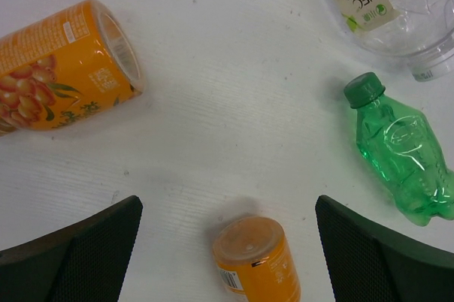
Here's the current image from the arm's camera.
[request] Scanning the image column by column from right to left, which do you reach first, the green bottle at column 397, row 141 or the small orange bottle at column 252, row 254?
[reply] the green bottle
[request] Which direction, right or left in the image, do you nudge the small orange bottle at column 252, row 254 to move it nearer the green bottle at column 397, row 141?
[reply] right
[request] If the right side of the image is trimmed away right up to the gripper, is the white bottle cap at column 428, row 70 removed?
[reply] yes
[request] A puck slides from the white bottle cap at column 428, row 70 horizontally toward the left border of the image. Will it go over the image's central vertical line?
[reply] yes
